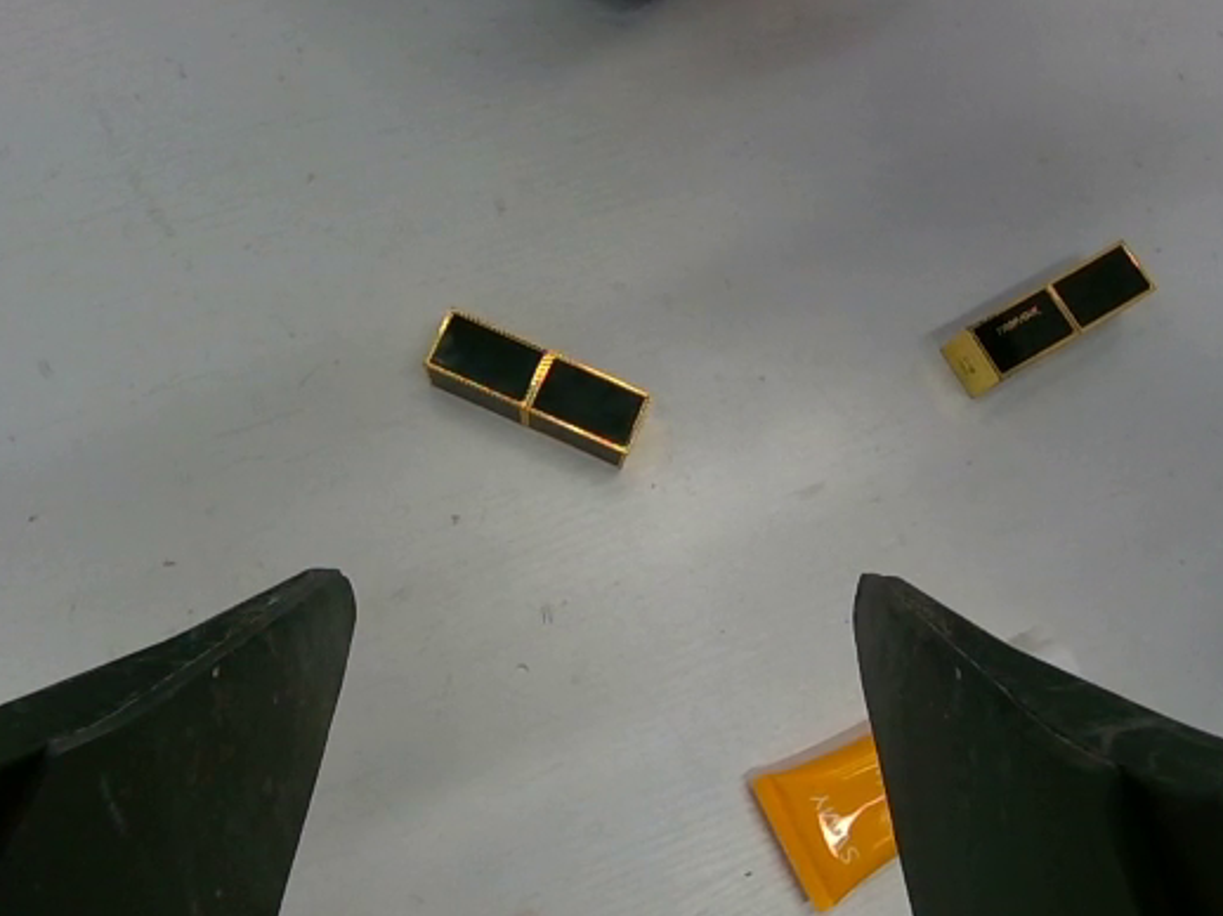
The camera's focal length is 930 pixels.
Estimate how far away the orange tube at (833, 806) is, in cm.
28.7
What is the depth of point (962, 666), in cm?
10.3
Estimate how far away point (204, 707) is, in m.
0.101
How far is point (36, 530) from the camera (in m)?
0.304
